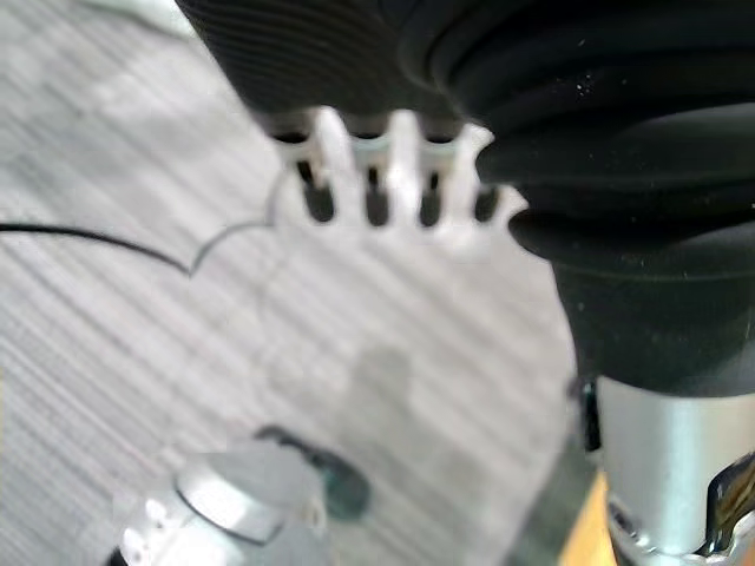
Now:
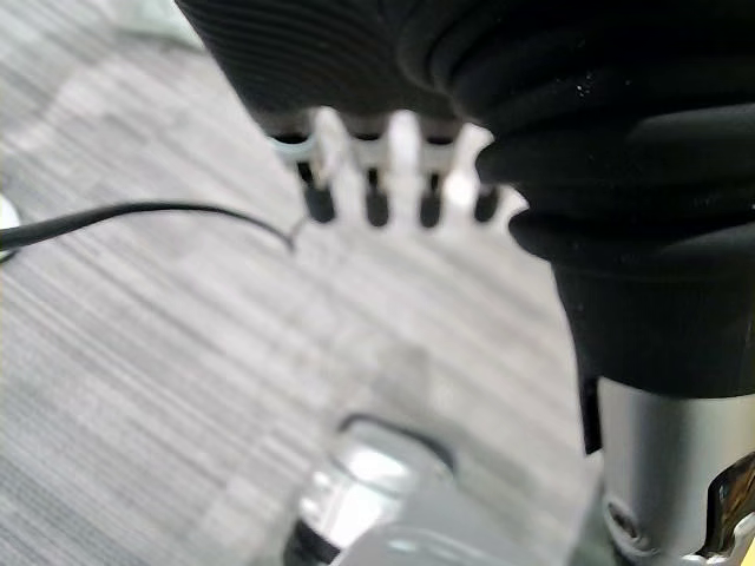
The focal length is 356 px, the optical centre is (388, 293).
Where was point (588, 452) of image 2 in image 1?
on the gripper
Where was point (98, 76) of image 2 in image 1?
[41, 43]
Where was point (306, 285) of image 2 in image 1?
[236, 286]
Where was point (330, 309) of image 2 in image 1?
[260, 314]
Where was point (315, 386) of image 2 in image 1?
[231, 395]
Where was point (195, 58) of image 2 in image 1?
[151, 37]
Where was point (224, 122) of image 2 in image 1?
[172, 105]
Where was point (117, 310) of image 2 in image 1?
[18, 293]
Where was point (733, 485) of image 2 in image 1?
on the gripper
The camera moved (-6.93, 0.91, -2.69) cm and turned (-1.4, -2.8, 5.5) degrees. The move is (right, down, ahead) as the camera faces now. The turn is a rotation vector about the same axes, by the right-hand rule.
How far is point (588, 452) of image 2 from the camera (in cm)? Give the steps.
In image 1: it moves with the camera, so can't triangulate
Depth by eye ~ 8.9 cm
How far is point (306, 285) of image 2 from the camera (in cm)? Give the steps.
In image 1: (236, 286)
Lens distortion: small
Without the rotation = (236, 286) rotated by (1.4, 2.8, -5.5) degrees = (256, 291)
Disparity in x = 256 - 306 = -50 px
Pixels from centre = 256 - 388 = -132 px
Depth = (focal length * move right - pixels from centre * move ahead) / disparity = (356 * (-6.93) - (-132) * (-2.69)) / (-50) = (-2467.08 - 355.08) / (-50) = -2822.16 / (-50) = 56.4 cm
